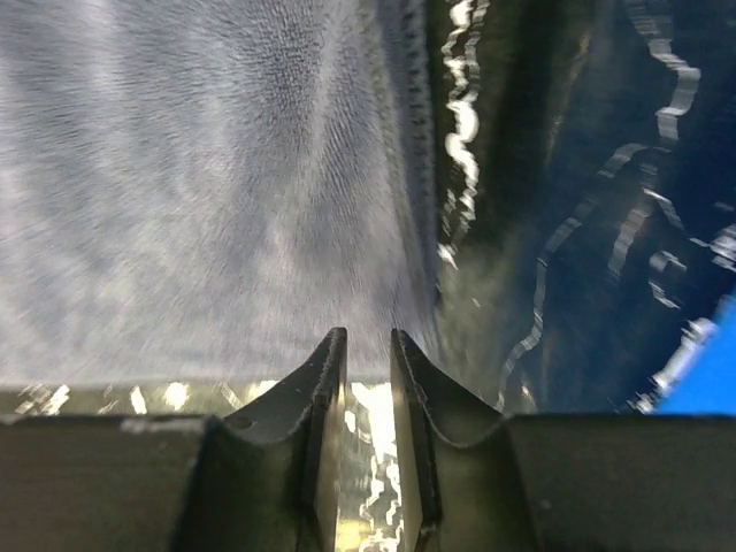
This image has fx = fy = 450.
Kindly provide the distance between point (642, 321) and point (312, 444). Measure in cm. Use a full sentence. The distance from point (642, 321) to point (312, 444) is 13.5 cm.
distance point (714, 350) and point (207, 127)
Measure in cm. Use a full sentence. From point (714, 350) to point (207, 127) it is 19.2 cm.
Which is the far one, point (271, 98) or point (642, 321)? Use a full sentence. Between point (271, 98) and point (642, 321), the more distant from the lens is point (642, 321).
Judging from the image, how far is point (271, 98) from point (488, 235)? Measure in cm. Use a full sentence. A string stretched from point (271, 98) to point (488, 235) would measure 8.0 cm.
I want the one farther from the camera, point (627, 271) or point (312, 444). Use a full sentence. Between point (627, 271) and point (312, 444), the greater distance from the camera belongs to point (627, 271).
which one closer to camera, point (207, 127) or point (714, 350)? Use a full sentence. Out of point (207, 127) and point (714, 350), closest to the camera is point (207, 127).
